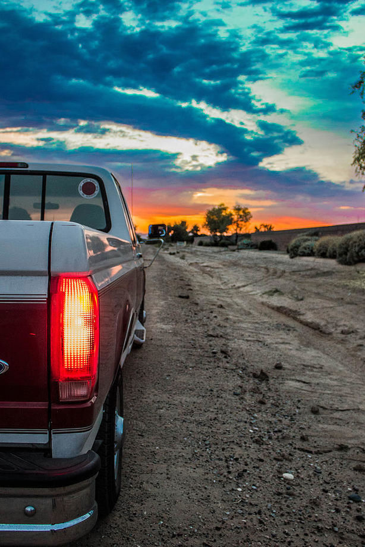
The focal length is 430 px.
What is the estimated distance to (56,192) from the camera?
13.1ft

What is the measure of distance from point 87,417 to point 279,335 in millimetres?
6440

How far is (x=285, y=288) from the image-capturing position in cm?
1282

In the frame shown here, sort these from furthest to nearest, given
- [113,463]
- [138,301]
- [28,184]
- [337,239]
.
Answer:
[337,239] > [138,301] > [28,184] > [113,463]

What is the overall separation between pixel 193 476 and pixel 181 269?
58.2 ft

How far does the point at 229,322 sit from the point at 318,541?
6.11 m

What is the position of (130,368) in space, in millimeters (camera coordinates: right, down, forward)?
(-676, 1240, 5555)

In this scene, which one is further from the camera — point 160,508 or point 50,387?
point 160,508

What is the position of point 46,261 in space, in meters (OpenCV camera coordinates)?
(-0.54, -0.05, 1.71)

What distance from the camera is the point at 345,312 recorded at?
9.27 metres

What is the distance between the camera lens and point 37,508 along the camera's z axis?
174cm

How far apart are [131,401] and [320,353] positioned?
362cm

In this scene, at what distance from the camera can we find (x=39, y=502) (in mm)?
1733

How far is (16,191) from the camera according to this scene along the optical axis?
385cm

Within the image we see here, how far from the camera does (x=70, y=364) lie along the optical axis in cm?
178

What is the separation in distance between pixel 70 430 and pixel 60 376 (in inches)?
9.4

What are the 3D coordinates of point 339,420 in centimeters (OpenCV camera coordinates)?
(160, 150, 437)

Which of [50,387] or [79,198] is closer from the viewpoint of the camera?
[50,387]

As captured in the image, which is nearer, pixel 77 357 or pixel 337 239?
pixel 77 357

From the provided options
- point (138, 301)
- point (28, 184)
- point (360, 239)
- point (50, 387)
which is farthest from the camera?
point (360, 239)

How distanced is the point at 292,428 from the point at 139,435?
148cm

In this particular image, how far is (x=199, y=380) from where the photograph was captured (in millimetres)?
5270

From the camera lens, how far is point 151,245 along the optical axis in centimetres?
6278
